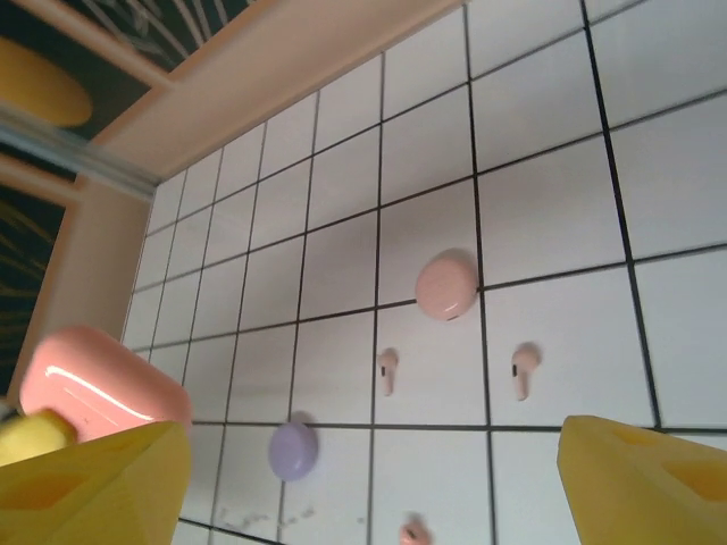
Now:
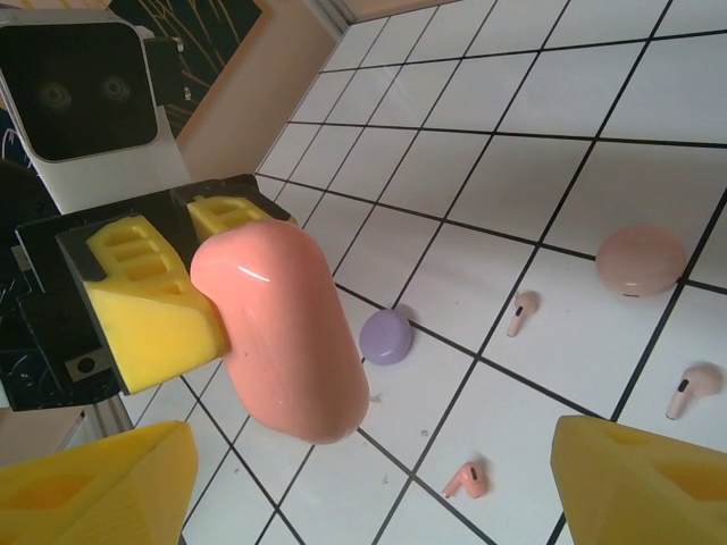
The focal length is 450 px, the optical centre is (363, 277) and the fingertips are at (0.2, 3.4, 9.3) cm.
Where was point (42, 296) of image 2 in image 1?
out of view
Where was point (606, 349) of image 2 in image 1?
[457, 368]
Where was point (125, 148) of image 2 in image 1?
out of view
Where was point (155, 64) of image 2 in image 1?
out of view
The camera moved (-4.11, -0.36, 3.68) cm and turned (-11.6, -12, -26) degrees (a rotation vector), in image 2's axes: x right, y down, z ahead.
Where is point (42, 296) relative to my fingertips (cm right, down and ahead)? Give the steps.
In image 1: out of view, so can't triangulate
Depth ≈ 13.6 cm
Right of the camera = (x - centre x) × depth / focal length = (42 - 363) × 13.6 / 450 = -9.7 cm
Down from the camera = (y - centre y) × depth / focal length = (296 - 277) × 13.6 / 450 = 0.6 cm
From the fingertips = (right, down, depth) - fingertips = (-9.7, 0.6, 13.6) - (0.2, 3.4, 9.3) = (-9.9, -2.8, 4.3) cm
Between the fingers? no
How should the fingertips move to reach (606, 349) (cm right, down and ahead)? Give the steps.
In image 1: (457, 368)
Lens distortion: small
Without the rotation = (457, 368) rotated by (11.6, 12, 26) degrees = (522, 335)
Disparity in x = 522 - 606 = -84 px
Pixels from centre = 522 - 363 = 159 px
Depth = (focal length × move right - pixels from centre × move ahead) / disparity = (450 × (-4.11) - 159 × 3.68) / (-84) = (-1849.5 - 585.12) / (-84) = -2434.62 / (-84) = 29.0 cm
Right of the camera ≈ 15.8 cm
Down from the camera ≈ 4.7 cm
From the fingertips = (right, down, depth) - fingertips = (15.8, 4.7, 29.0) - (0.2, 3.4, 9.3) = (15.6, 1.3, 19.7) cm
Between the fingers? no
